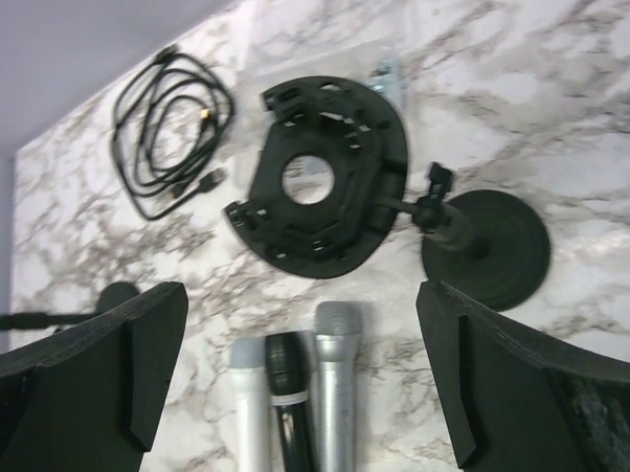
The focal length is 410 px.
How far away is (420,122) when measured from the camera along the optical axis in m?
0.416

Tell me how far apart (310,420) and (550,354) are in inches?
14.96

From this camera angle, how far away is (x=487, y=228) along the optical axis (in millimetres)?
356

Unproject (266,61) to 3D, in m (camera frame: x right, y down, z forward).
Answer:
(-0.064, -0.230, 0.537)

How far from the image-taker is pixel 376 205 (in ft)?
0.683

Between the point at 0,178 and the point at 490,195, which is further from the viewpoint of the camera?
the point at 0,178

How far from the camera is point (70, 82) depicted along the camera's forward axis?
2.346 feet

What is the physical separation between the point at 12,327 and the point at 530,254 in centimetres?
56.7

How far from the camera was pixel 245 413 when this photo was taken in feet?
1.428

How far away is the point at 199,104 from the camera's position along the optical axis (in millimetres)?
593

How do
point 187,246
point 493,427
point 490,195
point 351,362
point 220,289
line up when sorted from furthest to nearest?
point 187,246 > point 220,289 > point 351,362 > point 490,195 > point 493,427

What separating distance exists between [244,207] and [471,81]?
294 mm

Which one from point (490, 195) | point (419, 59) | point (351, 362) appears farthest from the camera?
point (419, 59)

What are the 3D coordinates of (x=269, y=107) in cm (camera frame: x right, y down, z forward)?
(-2.4, -6.7, 21.3)

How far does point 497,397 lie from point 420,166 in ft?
1.141

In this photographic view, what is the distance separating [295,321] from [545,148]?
0.302 m

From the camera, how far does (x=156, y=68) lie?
0.655 metres

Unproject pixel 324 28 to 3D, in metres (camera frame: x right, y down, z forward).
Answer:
(0.012, -0.251, 0.495)

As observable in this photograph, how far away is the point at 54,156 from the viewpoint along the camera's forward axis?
790 millimetres

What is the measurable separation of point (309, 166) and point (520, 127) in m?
0.215

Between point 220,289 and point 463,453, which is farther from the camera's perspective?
point 220,289

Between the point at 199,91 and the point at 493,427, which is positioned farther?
the point at 199,91

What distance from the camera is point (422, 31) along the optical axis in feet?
1.405
